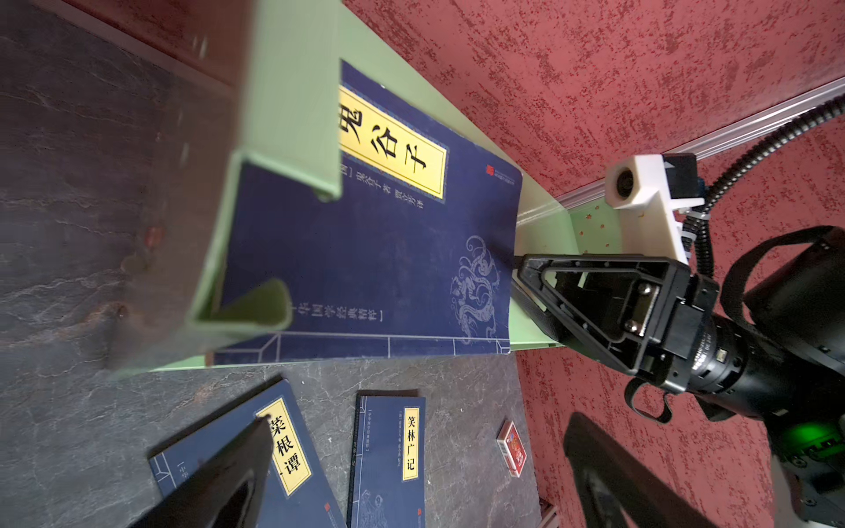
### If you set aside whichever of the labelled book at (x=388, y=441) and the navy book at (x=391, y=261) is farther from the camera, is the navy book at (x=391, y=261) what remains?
Yes.

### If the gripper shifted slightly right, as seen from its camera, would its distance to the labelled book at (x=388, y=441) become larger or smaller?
Larger.

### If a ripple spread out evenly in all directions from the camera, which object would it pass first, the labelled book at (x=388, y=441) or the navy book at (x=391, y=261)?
The navy book.

